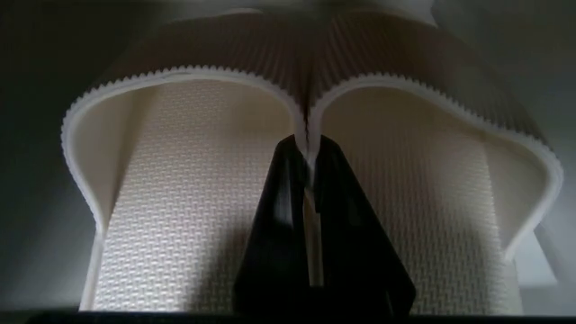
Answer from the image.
spatial distance the surface at (472, 31) to the surface at (478, 16) (metres): 0.012
measured depth of the surface at (478, 16) (metres): 0.247
the surface at (510, 21) depth from viewpoint (metres): 0.232
the surface at (510, 21) distance from the surface at (479, 31) (metres): 0.022
the surface at (479, 31) camera depth (metres): 0.249
dist the surface at (508, 28) to the surface at (512, 25) (metres): 0.003
the surface at (472, 31) camera depth (metres): 0.252
